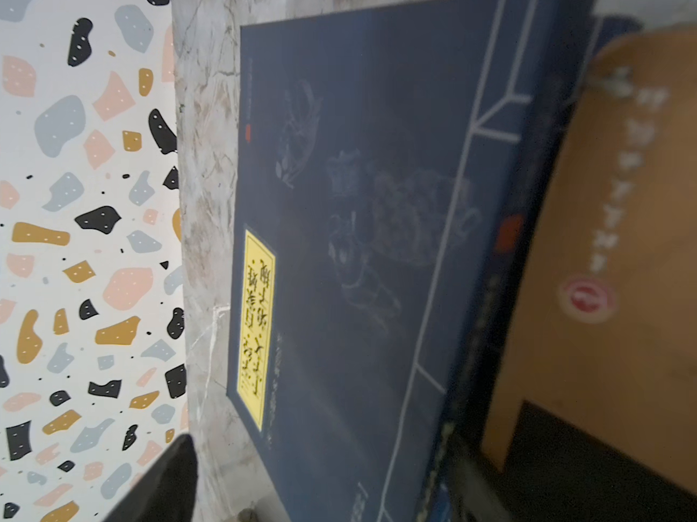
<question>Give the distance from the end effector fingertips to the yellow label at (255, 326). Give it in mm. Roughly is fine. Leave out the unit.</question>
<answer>80</answer>
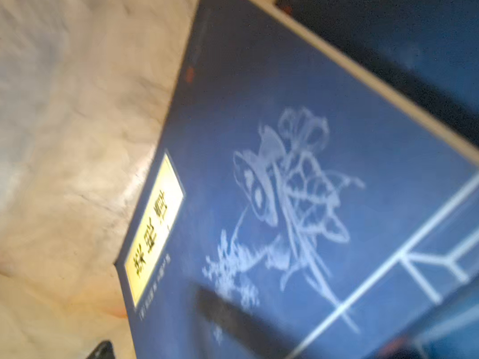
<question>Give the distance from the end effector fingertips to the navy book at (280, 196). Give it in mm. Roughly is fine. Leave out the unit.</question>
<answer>52</answer>
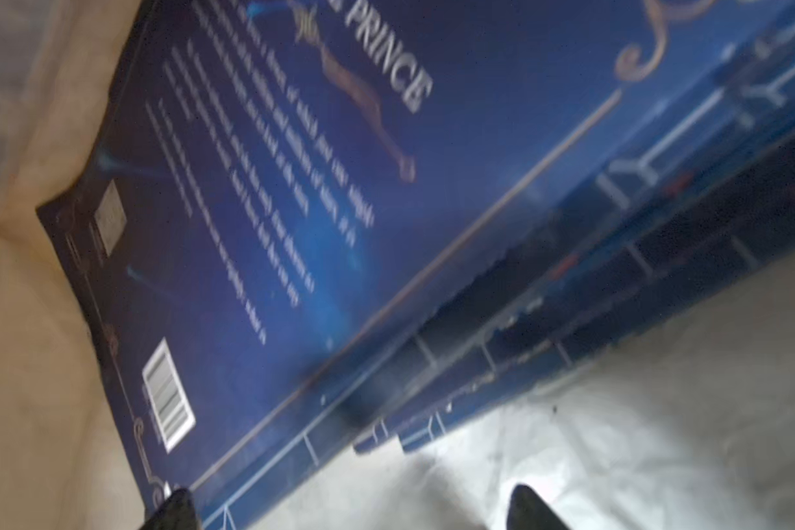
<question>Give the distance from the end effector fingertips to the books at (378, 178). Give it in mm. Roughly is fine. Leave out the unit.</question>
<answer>69</answer>
